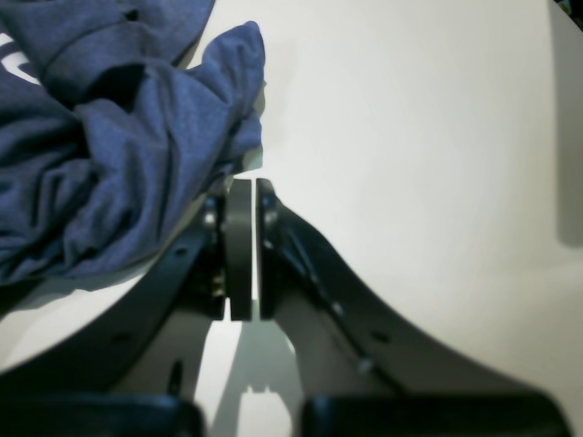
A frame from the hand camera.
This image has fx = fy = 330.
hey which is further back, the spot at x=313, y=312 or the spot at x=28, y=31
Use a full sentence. Of the spot at x=313, y=312 and the spot at x=28, y=31, the more remote from the camera is the spot at x=28, y=31.
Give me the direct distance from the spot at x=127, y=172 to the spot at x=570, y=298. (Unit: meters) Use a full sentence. The distance of the spot at x=127, y=172 from the spot at x=570, y=298 is about 0.262 m.
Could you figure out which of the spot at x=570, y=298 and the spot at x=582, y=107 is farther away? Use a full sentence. Of the two, the spot at x=570, y=298 and the spot at x=582, y=107, the farther is the spot at x=582, y=107.
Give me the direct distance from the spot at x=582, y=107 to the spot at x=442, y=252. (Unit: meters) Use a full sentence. The spot at x=582, y=107 and the spot at x=442, y=252 are 0.191 m apart.
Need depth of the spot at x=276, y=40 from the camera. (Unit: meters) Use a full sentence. Along the camera's viewing axis, the spot at x=276, y=40 is 0.286 m out.
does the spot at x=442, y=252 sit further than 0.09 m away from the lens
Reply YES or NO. YES
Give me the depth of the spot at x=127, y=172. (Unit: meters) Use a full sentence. From the look of it, the spot at x=127, y=172 is 0.164 m from the camera.
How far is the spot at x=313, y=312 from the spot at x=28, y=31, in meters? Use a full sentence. The direct distance between the spot at x=313, y=312 and the spot at x=28, y=31 works out to 0.205 m.
